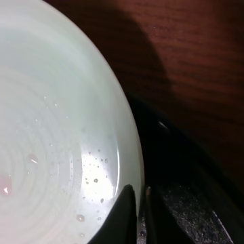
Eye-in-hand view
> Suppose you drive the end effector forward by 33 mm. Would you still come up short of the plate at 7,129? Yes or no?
yes
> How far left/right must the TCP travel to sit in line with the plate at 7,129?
I'd say 7.6 cm left.
